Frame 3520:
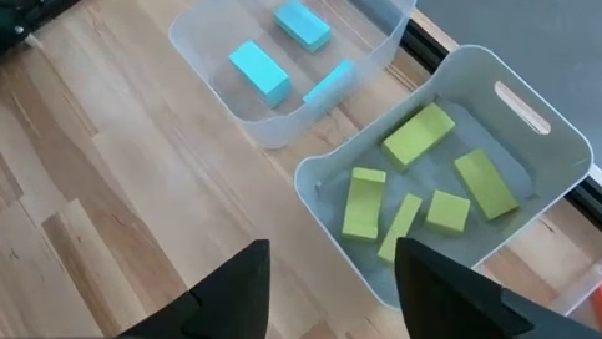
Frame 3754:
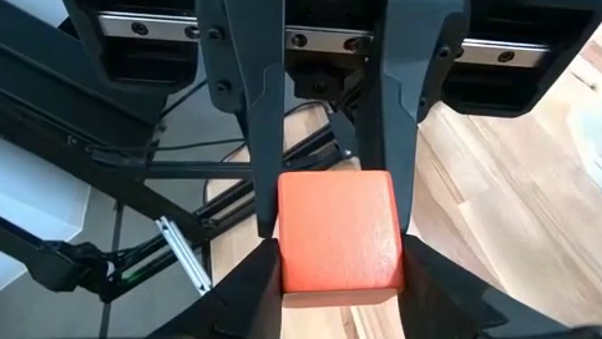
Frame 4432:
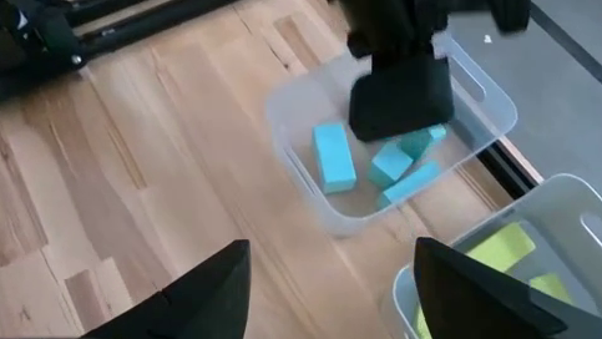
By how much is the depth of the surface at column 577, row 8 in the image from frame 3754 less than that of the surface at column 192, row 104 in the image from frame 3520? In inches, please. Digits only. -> 11.4
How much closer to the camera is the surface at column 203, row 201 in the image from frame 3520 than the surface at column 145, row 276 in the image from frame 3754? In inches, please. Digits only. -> 15.1
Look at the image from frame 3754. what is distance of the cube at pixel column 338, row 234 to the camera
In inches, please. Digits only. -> 4.0
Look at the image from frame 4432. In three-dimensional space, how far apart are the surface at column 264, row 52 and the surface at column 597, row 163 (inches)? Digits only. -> 57.4
